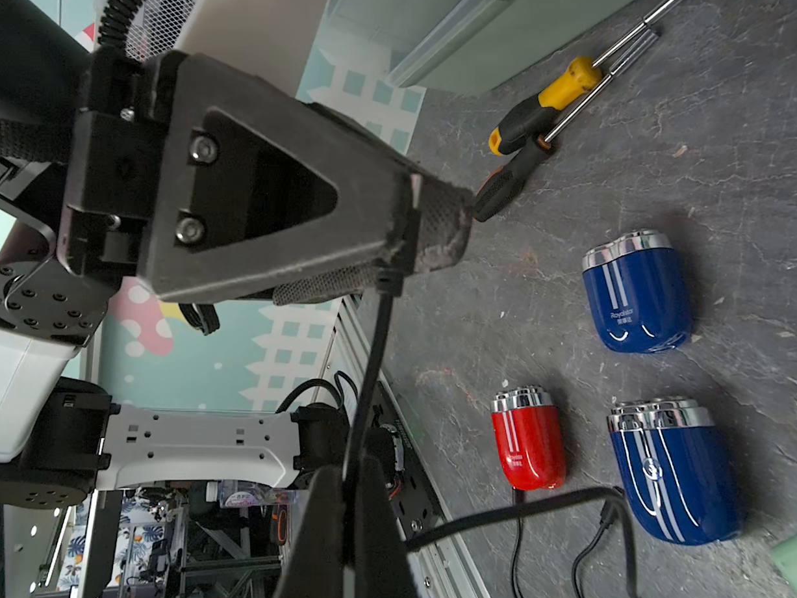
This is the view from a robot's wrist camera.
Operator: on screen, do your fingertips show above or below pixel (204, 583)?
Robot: The fingertips appear above pixel (204, 583) in the 2D image.
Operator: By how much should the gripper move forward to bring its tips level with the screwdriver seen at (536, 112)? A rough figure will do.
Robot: Something like 33 cm.
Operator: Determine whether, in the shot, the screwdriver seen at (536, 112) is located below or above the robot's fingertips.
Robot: The screwdriver seen at (536, 112) appears above the robot's fingertips in the shot.
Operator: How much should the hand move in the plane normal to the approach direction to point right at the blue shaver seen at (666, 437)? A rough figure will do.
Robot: Shift 18 cm to the right and 10 cm down.
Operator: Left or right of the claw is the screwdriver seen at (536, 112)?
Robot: Should be right.
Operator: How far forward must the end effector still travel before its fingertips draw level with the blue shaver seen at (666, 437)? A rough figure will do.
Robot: 11 cm from the fingertips.
